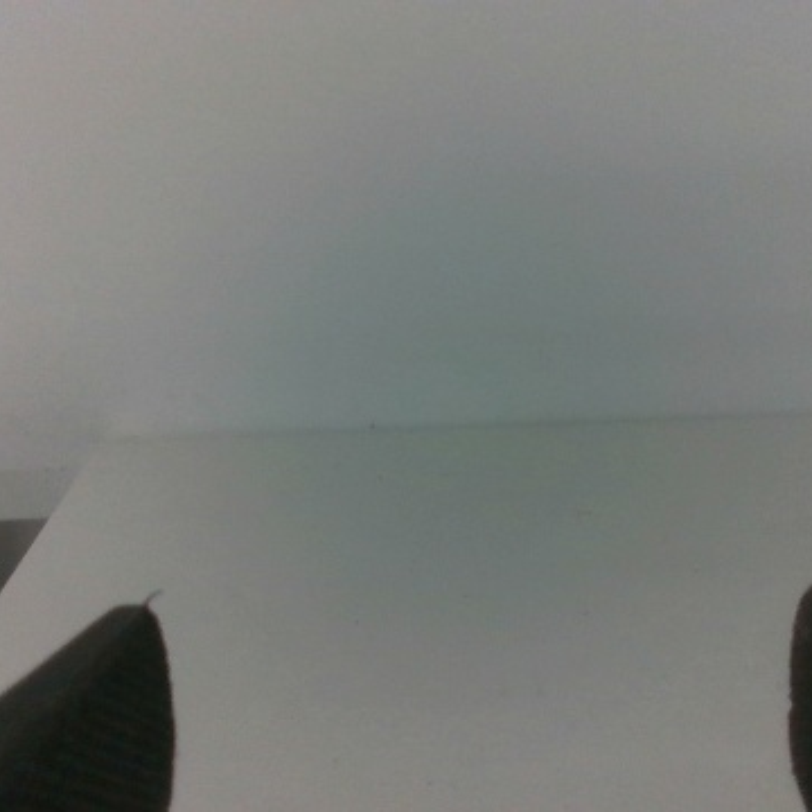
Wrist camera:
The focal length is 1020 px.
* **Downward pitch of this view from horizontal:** 24 deg
